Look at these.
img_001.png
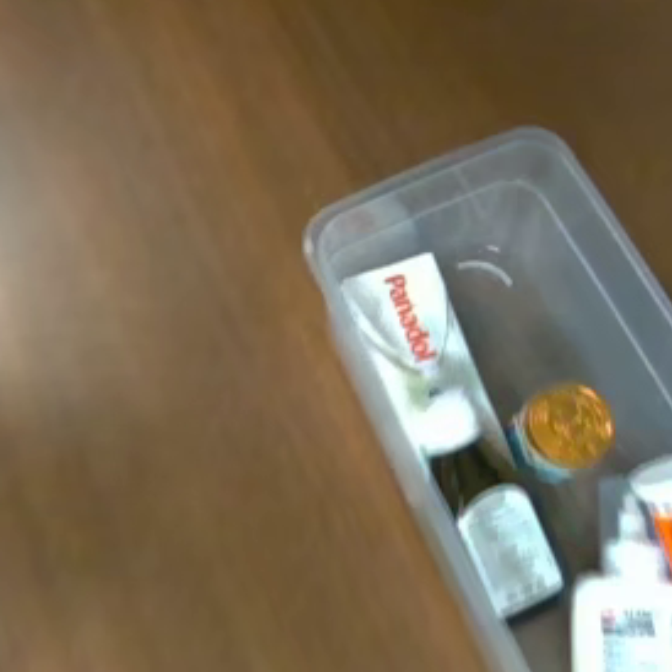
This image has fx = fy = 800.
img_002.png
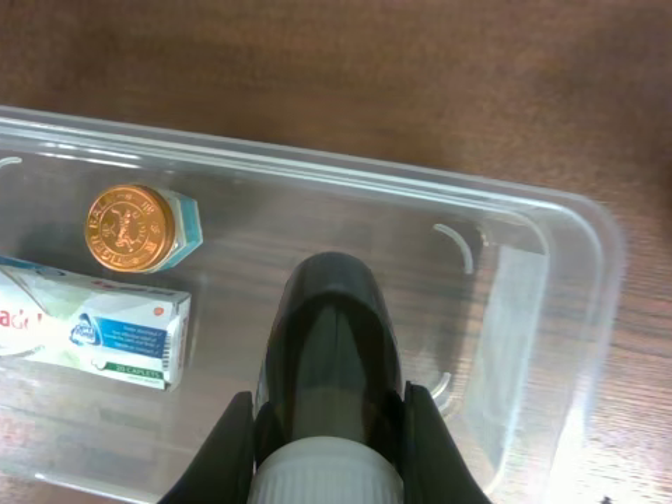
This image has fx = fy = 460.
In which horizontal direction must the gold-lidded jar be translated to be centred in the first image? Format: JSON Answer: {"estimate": "left"}
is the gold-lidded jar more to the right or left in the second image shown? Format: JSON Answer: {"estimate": "left"}
